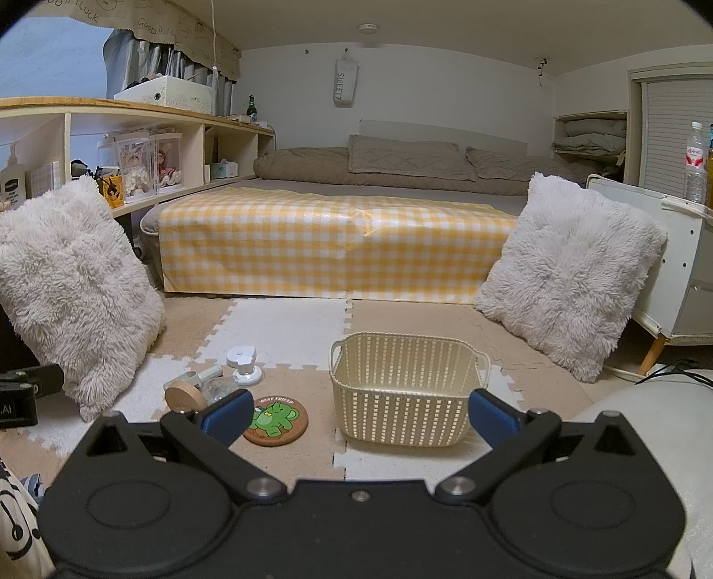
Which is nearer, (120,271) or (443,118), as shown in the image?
(120,271)

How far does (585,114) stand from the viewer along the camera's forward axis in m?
1.45

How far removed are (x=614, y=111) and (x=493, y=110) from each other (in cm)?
87.0

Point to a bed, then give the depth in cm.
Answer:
[339,241], 73.8 cm

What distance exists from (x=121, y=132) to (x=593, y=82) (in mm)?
2360

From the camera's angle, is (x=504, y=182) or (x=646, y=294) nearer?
(x=646, y=294)

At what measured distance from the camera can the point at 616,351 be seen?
599 millimetres

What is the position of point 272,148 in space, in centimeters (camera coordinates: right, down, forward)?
(-58.7, -102.4, 187.9)

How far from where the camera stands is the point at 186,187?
105.4cm

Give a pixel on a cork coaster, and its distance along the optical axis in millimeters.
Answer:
(276, 419), 429 millimeters

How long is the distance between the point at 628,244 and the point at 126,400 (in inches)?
36.34

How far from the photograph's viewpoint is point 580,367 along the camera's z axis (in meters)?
0.53

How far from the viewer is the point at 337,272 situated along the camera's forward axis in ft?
2.58

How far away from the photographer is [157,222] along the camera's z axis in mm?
723

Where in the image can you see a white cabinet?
(669, 267)

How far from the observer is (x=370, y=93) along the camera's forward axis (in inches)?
71.18

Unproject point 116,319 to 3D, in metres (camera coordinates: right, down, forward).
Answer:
(-0.414, 0.018, 0.442)

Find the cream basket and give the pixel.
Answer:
(408, 392)

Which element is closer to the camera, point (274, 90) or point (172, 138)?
point (172, 138)

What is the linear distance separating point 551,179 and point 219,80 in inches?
75.77

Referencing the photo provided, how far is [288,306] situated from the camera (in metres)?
0.78
